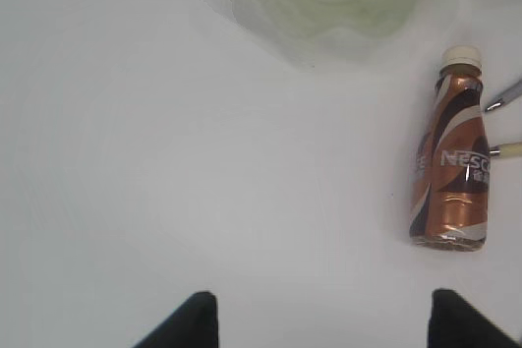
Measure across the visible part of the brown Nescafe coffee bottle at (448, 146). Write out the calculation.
Physical size ≈ 5.0 cm
Endpoints: (420, 145), (487, 149)
Apparent size = √((487 - 420)² + (149 - 145)²) = 67 px
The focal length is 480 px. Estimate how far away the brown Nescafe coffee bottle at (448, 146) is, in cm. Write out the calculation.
Distance from the camera = focal length · physical size / apparent size = 480 · 5.0 / 67 = 35.8 cm
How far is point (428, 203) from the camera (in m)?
0.36
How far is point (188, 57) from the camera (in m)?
0.43
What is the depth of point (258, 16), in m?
0.44
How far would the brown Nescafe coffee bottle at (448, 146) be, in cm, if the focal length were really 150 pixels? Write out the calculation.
Distance from the camera = focal length · physical size / apparent size = 150 · 5.0 / 67 = 11.2 cm
